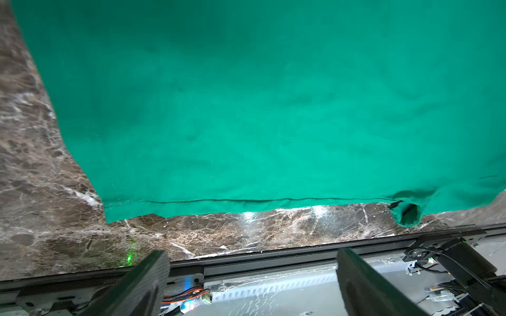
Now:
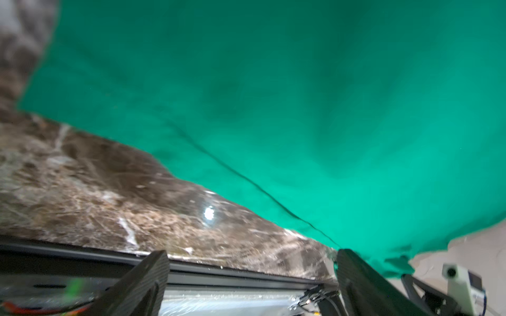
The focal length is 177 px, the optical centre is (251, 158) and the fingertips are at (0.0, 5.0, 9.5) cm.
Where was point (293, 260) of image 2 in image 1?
[326, 227]
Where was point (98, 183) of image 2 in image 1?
[150, 232]
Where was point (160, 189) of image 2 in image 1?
[173, 224]
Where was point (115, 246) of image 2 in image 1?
[183, 257]
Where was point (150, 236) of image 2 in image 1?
[193, 246]
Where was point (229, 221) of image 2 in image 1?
[225, 222]
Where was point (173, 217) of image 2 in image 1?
[193, 233]
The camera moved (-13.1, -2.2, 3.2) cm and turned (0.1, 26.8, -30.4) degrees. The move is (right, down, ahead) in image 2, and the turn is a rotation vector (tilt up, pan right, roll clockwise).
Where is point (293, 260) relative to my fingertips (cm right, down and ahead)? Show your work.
In image 1: (326, 227)
Lens distortion: small
Without the rotation = (326, 227) rotated by (-0.1, -26.8, 30.4) degrees = (200, 231)
Disparity in x = 200 - 293 = -93 px
Pixels from centre = 200 - 251 = -51 px
Depth = (focal length × move right - pixels from centre × move ahead) / disparity = (177 × (-13.1) - (-51) × 3.2) / (-93) = (-2318.7 - (-163.2)) / (-93) = -2155.5 / (-93) = 23.2 cm
Right of the camera ≈ 5.6 cm
Down from the camera ≈ 12.5 cm
Offset = (right, down, depth) - fingertips = (5.6, 12.5, 23.2) - (0.0, 5.0, 9.5) = (5.6, 7.5, 13.7) cm
If I closed now, would that point be between the fingertips? no
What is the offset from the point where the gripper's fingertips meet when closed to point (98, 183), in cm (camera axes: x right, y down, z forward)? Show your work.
In image 1: (150, 232)
Lens distortion: small
Without the rotation = (150, 232) rotated by (-0.1, -26.8, 30.4) degrees = (-64, 148)
Disparity in x = -64 - 98 = -162 px
Pixels from centre = -64 - 251 = -315 px
Depth = (focal length × move right - pixels from centre × move ahead) / disparity = (177 × (-13.1) - (-315) × 3.2) / (-162) = (-2318.7 - (-1008)) / (-162) = -1310.7 / (-162) = 8.1 cm
Right of the camera = (x - centre x) × depth / focal length = (98 - 251) × 8.1 / 177 = -7.0 cm
Down from the camera = (y - centre y) × depth / focal length = (183 - 158) × 8.1 / 177 = 1.1 cm
Offset = (right, down, depth) - fingertips = (-7.0, 1.1, 8.1) - (0.0, 5.0, 9.5) = (-7.0, -3.9, -1.4) cm
If I closed now, would that point be between the fingertips? no
